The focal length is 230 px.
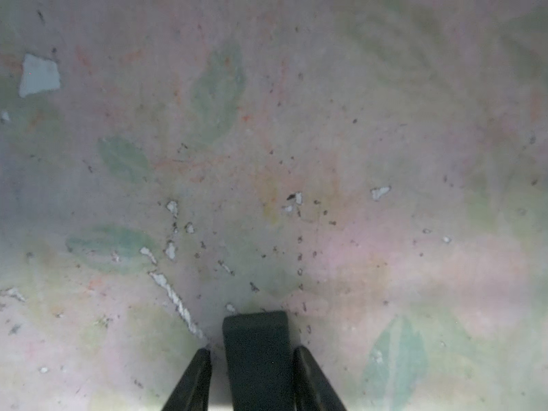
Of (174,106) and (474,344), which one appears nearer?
(174,106)

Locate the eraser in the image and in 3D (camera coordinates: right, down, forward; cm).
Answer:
(257, 356), at (-0.6, 5.1, 8.1)

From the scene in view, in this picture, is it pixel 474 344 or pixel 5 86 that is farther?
pixel 474 344

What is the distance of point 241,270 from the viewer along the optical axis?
0.282 ft

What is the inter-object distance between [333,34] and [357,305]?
0.296 ft

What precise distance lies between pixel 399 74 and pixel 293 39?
0.122ft

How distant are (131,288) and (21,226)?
0.152 ft

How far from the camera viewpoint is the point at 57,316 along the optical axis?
82mm

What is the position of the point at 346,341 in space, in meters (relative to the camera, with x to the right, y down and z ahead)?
(0.028, 0.051, 0.093)

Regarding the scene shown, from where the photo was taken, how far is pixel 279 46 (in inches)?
3.10

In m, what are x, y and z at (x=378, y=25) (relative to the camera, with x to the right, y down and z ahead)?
(0.033, -0.054, 0.081)

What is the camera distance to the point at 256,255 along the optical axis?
0.09m

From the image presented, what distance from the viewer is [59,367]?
8.4cm

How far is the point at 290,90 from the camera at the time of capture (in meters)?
0.08

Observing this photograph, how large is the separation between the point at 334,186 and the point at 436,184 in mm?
36

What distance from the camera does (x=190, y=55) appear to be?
0.08 meters

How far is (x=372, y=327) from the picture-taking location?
93mm

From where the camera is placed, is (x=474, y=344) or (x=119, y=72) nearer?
(x=119, y=72)
